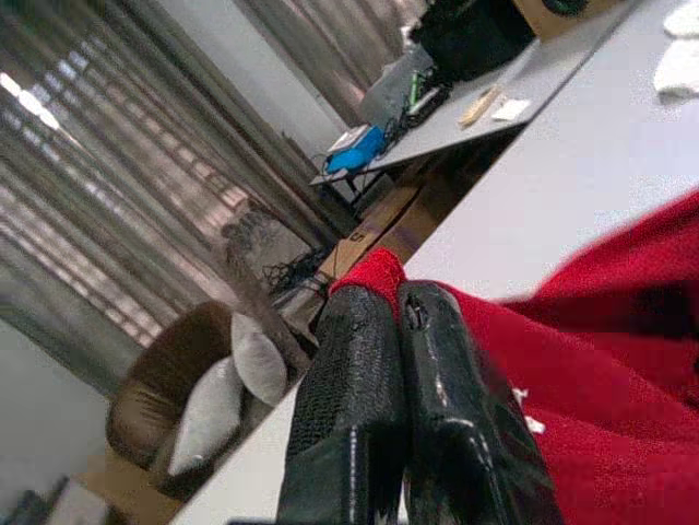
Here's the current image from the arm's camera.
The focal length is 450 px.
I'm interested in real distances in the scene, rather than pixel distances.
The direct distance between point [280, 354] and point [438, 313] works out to 124 centimetres.
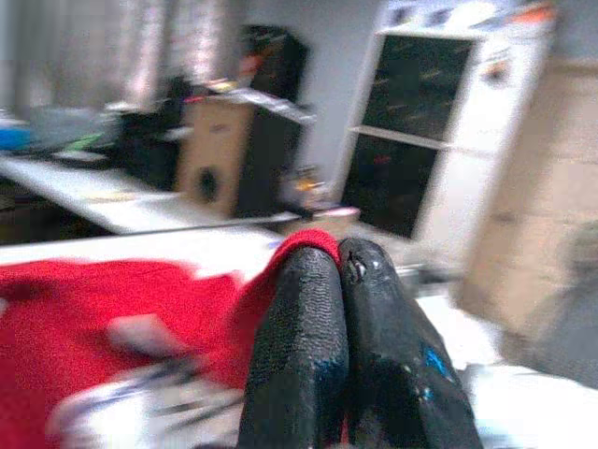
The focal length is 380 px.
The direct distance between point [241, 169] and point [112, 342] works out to 76 centimetres.
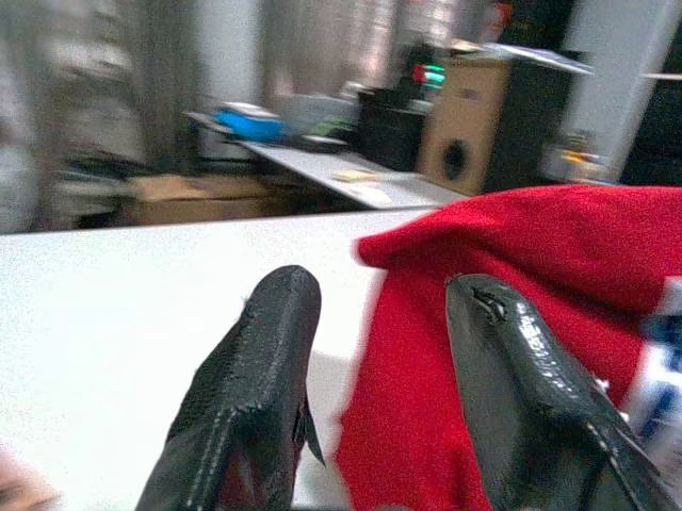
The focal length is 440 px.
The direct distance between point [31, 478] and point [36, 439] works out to 4 centimetres.
